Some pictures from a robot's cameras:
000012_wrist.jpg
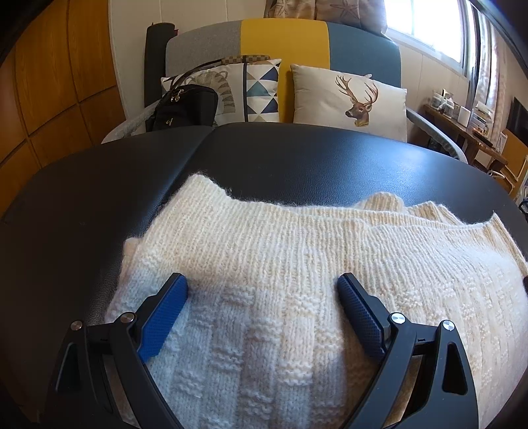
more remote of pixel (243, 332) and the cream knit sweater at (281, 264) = cream knit sweater at (281, 264)
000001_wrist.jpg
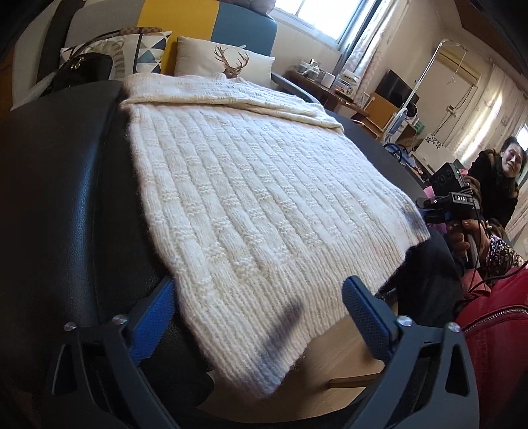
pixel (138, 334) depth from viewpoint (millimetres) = 62
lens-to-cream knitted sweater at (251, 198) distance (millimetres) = 163
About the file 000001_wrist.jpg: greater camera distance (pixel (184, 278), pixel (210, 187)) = pixel (210, 187)
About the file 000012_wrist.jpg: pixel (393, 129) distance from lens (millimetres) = 636
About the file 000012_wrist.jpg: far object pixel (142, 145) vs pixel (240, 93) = pixel (240, 93)
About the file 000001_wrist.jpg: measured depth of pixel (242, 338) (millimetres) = 98
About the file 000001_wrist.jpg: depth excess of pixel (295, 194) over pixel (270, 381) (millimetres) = 96
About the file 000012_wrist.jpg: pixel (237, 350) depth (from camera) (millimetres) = 91
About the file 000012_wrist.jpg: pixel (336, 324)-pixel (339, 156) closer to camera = pixel (336, 324)
